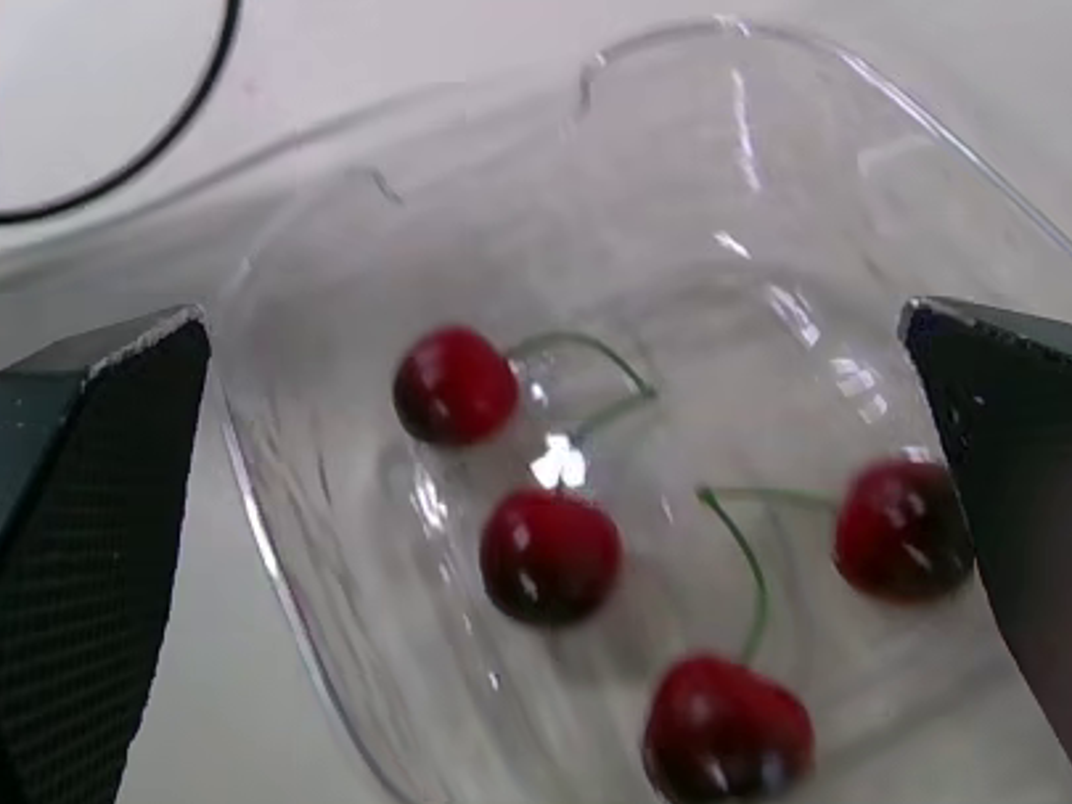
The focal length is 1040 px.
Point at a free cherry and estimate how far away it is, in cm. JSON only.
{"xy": [903, 543], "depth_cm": 20.4}
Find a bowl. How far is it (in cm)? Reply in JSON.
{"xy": [705, 218], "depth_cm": 28.8}
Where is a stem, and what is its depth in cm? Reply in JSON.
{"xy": [710, 495], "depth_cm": 24.1}
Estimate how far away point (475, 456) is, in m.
0.263
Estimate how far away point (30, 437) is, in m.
0.068
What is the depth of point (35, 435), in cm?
6.8
